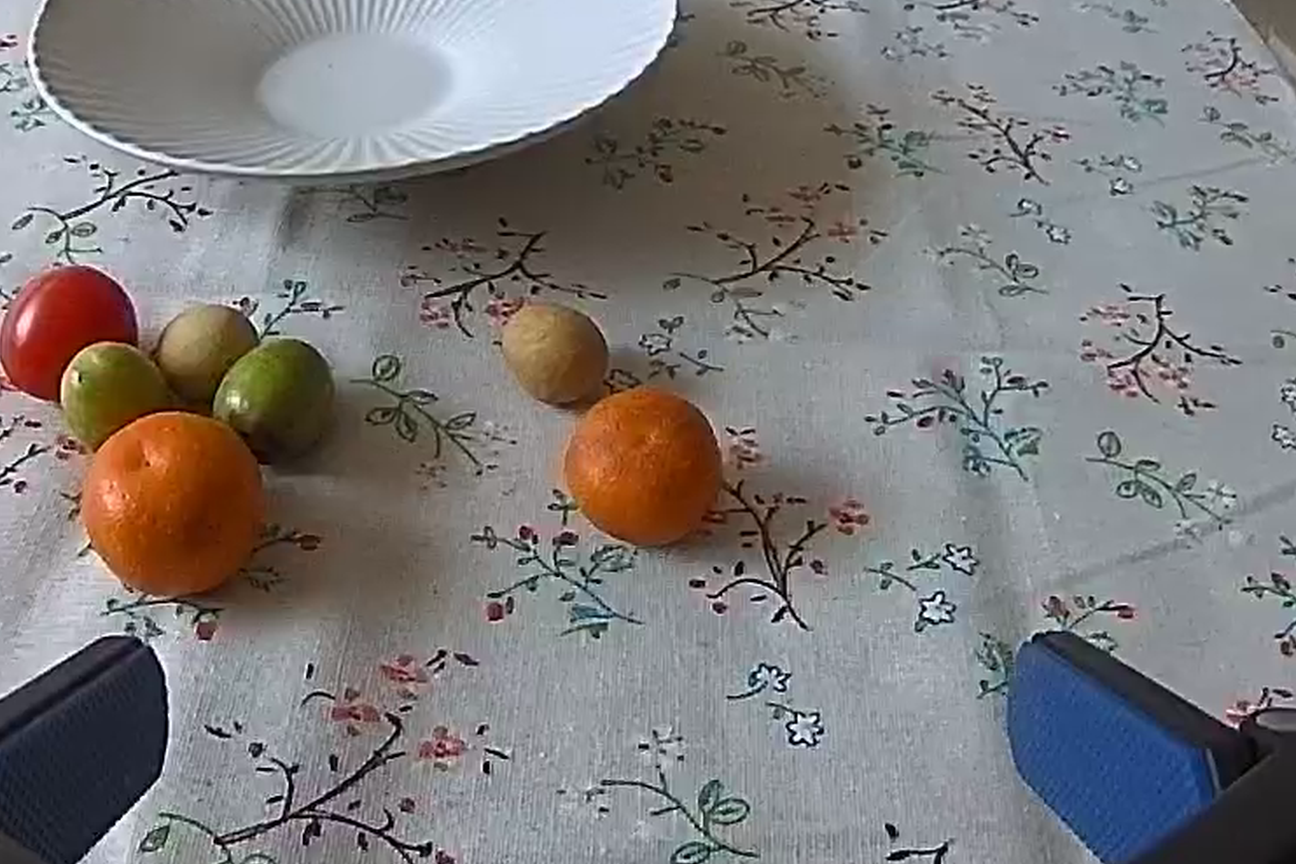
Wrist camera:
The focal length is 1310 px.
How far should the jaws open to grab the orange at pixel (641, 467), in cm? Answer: Just about 3.6 centimetres.
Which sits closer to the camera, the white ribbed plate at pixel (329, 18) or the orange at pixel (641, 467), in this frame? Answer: Should be the orange.
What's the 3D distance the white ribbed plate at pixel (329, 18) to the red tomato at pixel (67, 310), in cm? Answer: About 18.0 centimetres apart.
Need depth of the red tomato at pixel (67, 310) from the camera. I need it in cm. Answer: Estimated at 31.2 centimetres.
